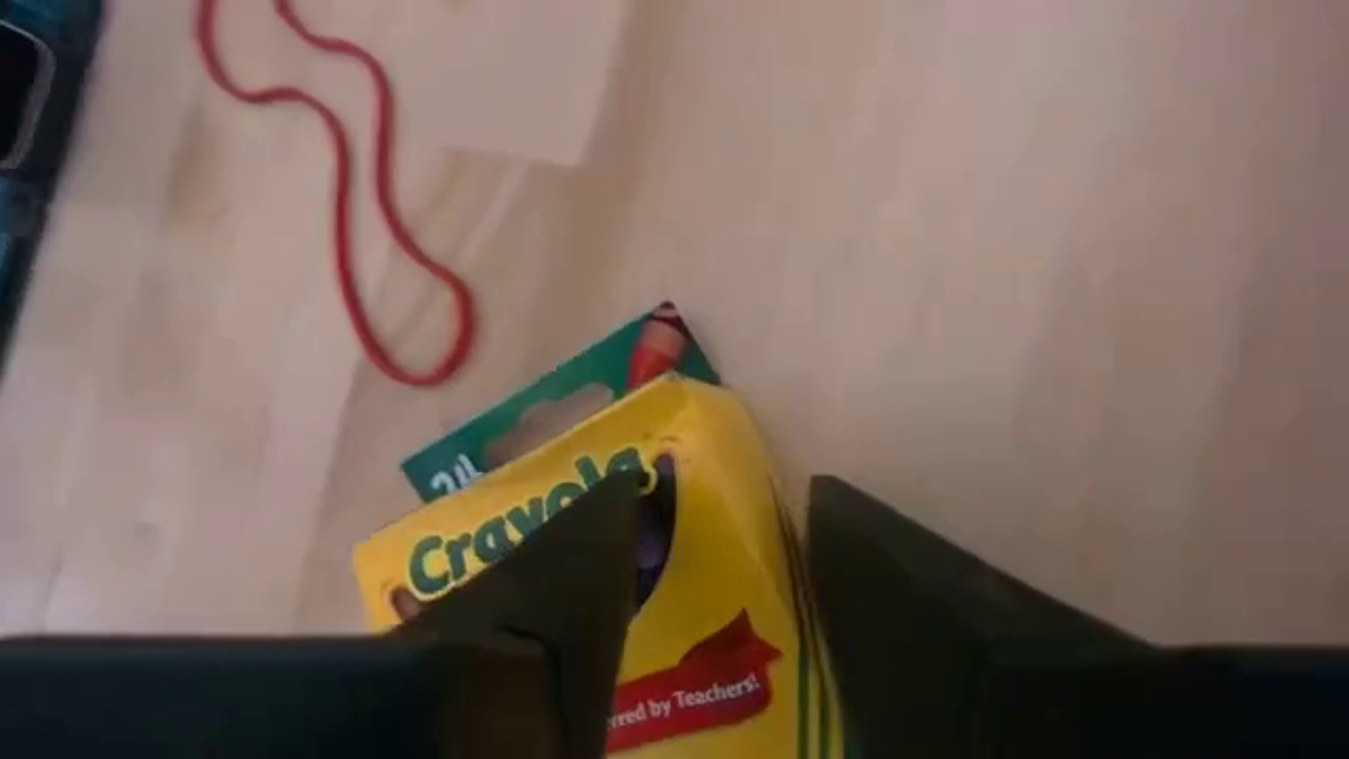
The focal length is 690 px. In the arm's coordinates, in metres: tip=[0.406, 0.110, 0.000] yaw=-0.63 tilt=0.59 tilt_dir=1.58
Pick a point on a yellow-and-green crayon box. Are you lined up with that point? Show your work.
Yellow-and-green crayon box: at (724, 694)
Spot straight below the gripper: (733, 499)
Error right in the image ≈ 0.002 m
Error up in the image ≈ -0.027 m
Image right, in the arm's axes = (cos(yaw), sin(yaw)) = (cos(-0.63), sin(-0.63)) = (0.808, -0.589)
Image up, in the arm's axes = (-sin(yaw), cos(yaw)) = (0.589, 0.808)
Move = error right × image right + error up × image up = 0.002 × (0.808, -0.589) + (-0.027) × (0.589, 0.808) = (-0.014, -0.023) m
Target = tip + move = (0.406, 0.110) + (-0.014, -0.023) = (0.392, 0.087) m
Distance to move = √((-0.014)² + (-0.023)²) = 0.027 m
Lined up (within 0.02 m)? 0.027 ≥ 0.02, so no
